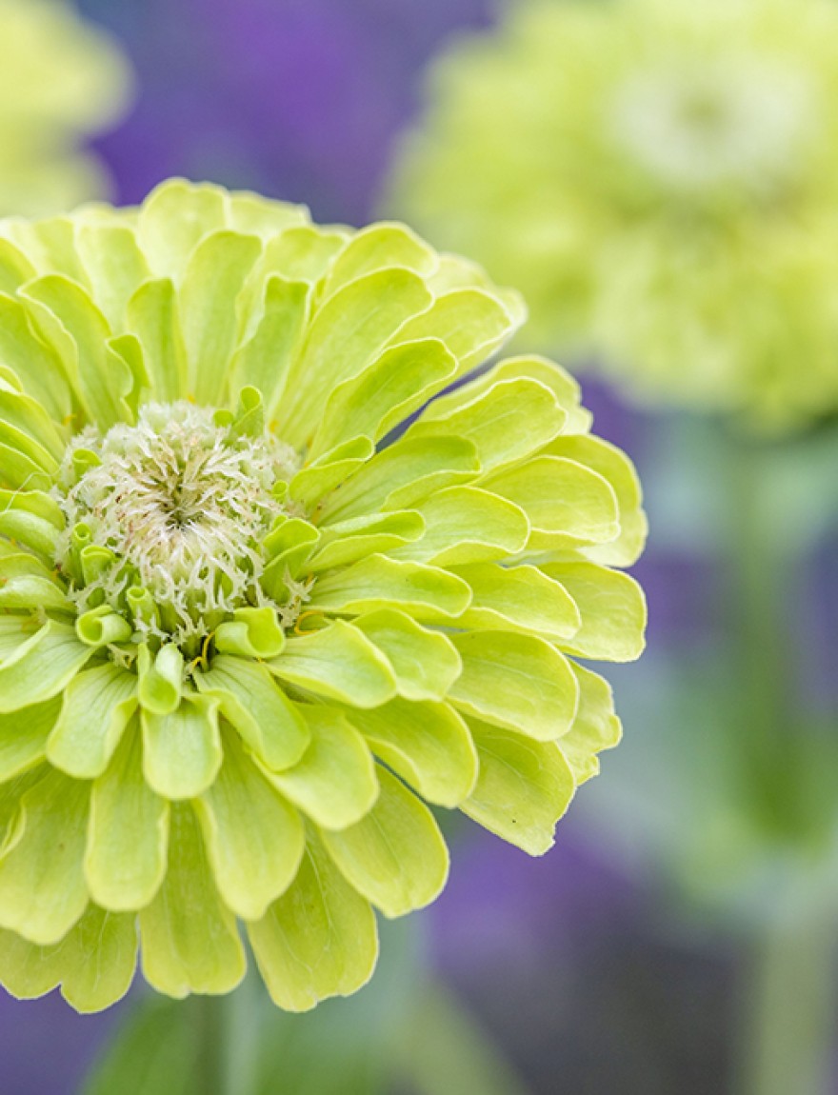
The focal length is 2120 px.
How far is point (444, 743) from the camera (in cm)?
15.6
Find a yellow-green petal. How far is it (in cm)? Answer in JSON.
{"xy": [189, 921], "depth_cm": 15.6}
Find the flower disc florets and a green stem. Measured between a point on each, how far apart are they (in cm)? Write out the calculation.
Flower disc florets: pixel (172, 518), depth ≈ 17.4 cm
Green stem: pixel (759, 647), depth ≈ 26.4 cm
Difference across the image ≈ 6.4 cm
Depth difference = 26.4 − 17.4 = 9.0 cm
Total distance = √(difference across the image² + depth difference²) = √(6.4² + 9.0²) = 11.0 cm
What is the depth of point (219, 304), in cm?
18.1
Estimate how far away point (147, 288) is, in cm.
17.6
